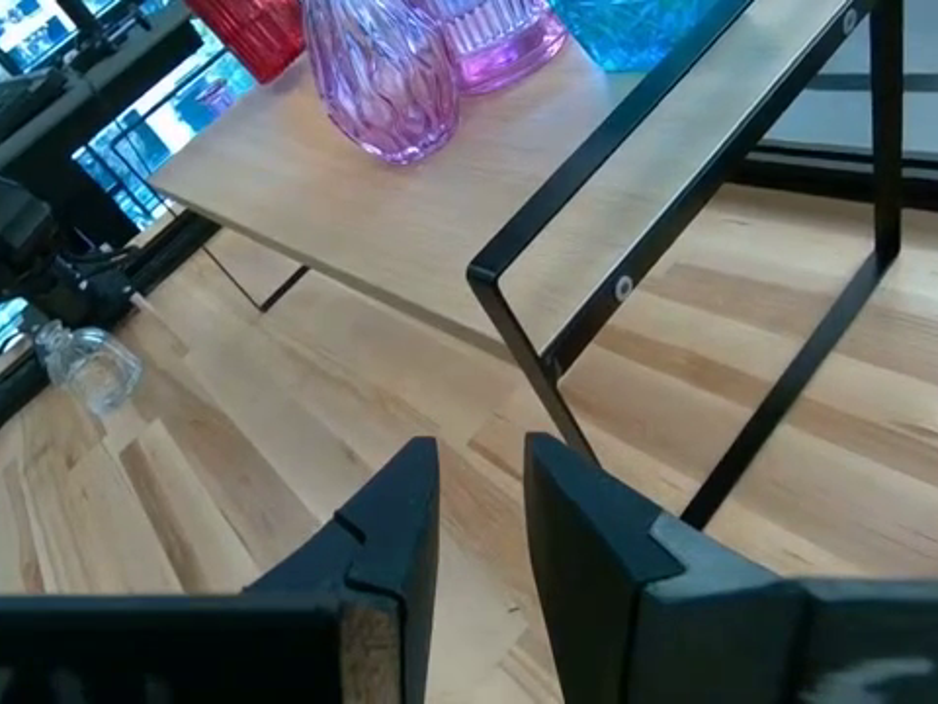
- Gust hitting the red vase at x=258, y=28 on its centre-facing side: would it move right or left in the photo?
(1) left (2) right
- 1
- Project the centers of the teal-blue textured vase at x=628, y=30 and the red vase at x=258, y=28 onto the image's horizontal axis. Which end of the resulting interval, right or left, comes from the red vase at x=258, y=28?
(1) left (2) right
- 1
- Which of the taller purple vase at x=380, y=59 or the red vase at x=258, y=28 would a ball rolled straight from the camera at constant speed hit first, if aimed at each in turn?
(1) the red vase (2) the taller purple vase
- 2
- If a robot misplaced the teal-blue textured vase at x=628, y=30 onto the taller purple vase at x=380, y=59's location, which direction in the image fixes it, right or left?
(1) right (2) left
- 1
